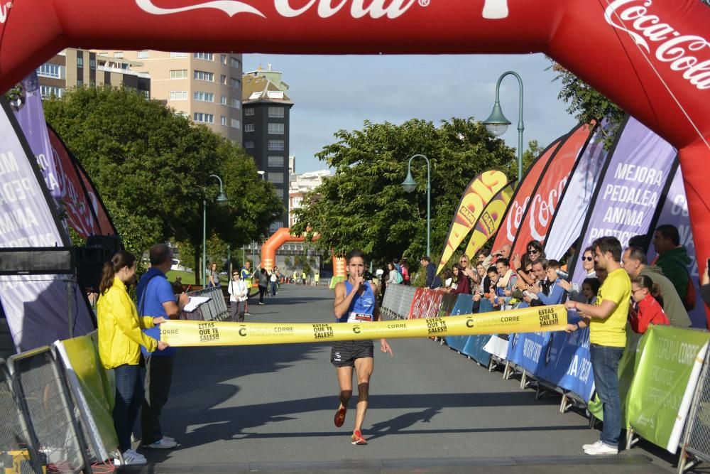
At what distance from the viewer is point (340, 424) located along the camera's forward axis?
9547 mm

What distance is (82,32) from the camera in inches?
375

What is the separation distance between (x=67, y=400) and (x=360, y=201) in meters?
45.1

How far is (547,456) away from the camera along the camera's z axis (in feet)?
29.0

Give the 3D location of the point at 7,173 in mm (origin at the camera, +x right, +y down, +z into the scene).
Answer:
(-4410, -811, 13273)

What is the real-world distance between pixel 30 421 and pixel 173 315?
2.81 metres

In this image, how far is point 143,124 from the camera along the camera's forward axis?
5400 cm

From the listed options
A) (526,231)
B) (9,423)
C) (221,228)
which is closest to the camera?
(9,423)

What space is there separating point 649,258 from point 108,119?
41817mm

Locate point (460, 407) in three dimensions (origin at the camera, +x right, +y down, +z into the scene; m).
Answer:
(1.19, 1.93, 11.85)

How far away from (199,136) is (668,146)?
143ft

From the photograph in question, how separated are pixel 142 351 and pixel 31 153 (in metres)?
4.80

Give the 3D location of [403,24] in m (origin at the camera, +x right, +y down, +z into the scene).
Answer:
(0.45, -1.95, 9.63)

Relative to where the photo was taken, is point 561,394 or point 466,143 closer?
point 561,394

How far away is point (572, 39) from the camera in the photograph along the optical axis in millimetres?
9742

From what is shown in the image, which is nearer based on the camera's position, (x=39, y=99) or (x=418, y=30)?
(x=418, y=30)

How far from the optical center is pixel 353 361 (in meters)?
9.60

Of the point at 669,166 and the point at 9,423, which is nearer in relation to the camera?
the point at 9,423

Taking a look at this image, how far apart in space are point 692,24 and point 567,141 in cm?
1142

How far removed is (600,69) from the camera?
9750 millimetres

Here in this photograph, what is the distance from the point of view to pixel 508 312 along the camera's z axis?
9586mm

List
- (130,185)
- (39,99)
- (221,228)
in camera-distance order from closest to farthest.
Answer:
1. (39,99)
2. (130,185)
3. (221,228)

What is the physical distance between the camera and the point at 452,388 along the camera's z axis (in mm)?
13812
